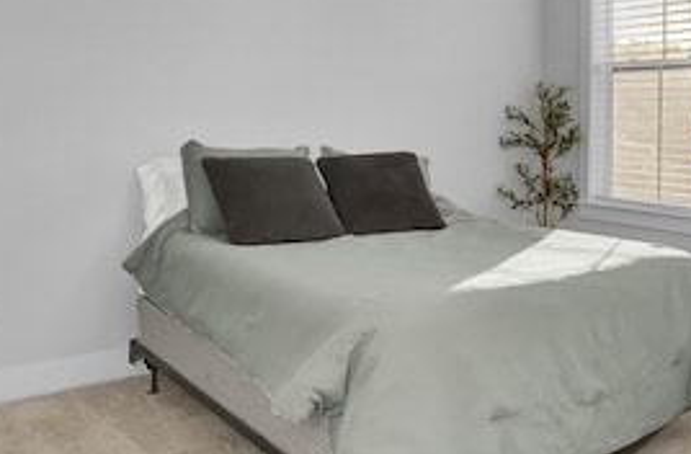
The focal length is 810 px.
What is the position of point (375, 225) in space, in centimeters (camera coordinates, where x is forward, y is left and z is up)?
(360, -14, 2)

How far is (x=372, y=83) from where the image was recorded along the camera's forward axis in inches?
174

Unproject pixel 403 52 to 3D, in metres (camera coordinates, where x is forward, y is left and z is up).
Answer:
(4.51, -0.34, 0.99)

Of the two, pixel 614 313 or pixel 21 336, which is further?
pixel 21 336

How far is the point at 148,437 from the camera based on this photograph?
3237mm

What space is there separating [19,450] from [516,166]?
10.1ft

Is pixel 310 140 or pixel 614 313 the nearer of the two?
pixel 614 313

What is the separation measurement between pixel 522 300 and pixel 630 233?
2.42 metres

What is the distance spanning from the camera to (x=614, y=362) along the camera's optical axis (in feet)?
8.57

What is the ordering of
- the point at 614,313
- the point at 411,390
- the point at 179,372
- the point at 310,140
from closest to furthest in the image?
the point at 411,390
the point at 614,313
the point at 179,372
the point at 310,140

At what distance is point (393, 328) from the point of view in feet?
7.29

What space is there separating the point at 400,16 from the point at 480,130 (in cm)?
88

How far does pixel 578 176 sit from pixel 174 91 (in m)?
2.49

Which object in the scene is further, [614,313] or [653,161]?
[653,161]

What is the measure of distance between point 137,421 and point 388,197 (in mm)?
1324

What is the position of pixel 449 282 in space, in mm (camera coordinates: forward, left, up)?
(2537, -333, -166)

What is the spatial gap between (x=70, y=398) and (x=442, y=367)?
2.01 m

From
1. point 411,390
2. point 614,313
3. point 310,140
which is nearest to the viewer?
point 411,390

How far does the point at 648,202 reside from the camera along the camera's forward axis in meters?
4.50

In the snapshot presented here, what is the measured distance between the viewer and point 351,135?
14.4ft

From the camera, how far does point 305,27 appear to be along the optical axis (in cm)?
417

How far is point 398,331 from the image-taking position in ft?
7.28

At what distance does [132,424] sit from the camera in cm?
337
